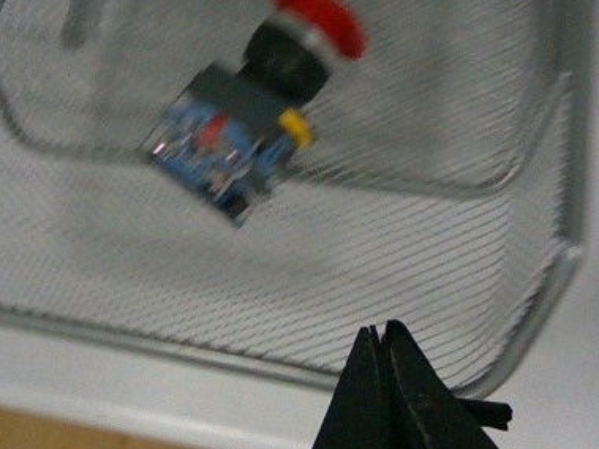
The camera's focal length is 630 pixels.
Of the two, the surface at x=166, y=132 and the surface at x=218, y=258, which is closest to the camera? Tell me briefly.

It looks like the surface at x=166, y=132 is nearer.

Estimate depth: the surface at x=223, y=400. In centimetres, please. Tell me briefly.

29.1 centimeters, roughly.

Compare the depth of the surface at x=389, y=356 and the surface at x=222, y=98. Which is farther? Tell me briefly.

Probably the surface at x=222, y=98.

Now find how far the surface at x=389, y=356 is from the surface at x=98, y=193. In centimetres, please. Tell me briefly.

27.1 centimeters

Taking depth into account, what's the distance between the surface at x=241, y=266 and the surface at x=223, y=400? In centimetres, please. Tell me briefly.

approx 6.3 centimeters

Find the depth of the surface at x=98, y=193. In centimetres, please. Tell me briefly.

Estimated at 33.2 centimeters.

